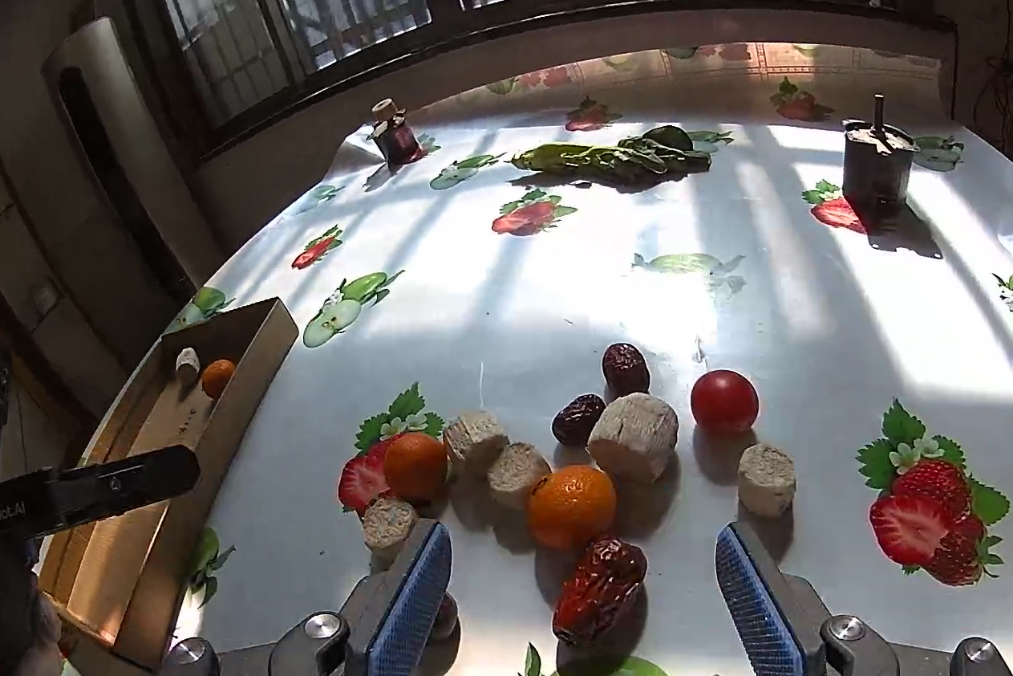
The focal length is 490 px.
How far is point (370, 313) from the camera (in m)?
0.355
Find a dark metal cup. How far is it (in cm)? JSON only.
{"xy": [877, 166], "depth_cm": 29.4}
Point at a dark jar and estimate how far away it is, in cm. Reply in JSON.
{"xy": [398, 140], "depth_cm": 61.3}
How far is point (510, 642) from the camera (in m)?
0.176
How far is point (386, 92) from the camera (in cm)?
118.0
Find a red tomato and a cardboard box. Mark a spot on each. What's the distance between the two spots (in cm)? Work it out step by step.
Red tomato: at (724, 401), depth ≈ 20.4 cm
Cardboard box: at (256, 341), depth ≈ 30.9 cm
Difference across the image ≈ 30.6 cm
Depth difference = 30.9 - 20.4 = 10.5 cm
Straight-line distance = sqrt(difference across the image^2 + depth difference^2) = sqrt(30.6^2 + 10.5^2) = 32.4 cm
